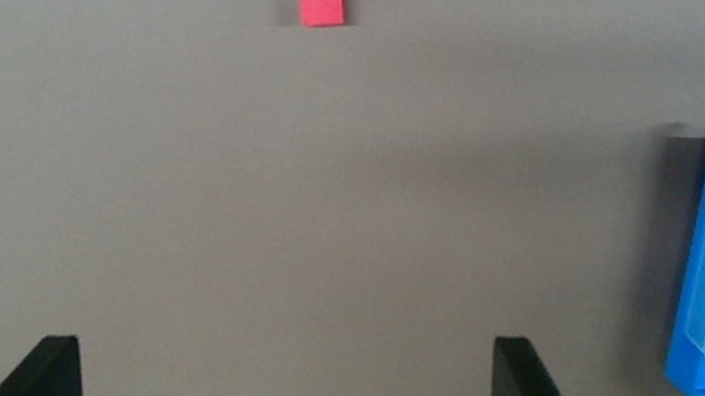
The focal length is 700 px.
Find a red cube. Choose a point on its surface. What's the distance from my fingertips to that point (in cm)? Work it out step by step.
Where the fingertips would meet: at (288, 383), depth: about 16.4 cm
Red cube: at (320, 0), depth: about 58.7 cm
Forward = object depth - fingertip depth = 58.7 - 16.4 = 42.3 cm
Right of the fingertips: about 0.0 cm
Down from the fingertips: about -16.0 cm
Distance = sqrt(forward^2 + right^2 + down^2) = sqrt(42.3^2 + 0.0^2 + (-16.0)^2) = 45.2 cm
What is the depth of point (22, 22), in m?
0.616
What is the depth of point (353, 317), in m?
0.670
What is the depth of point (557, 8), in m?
0.613
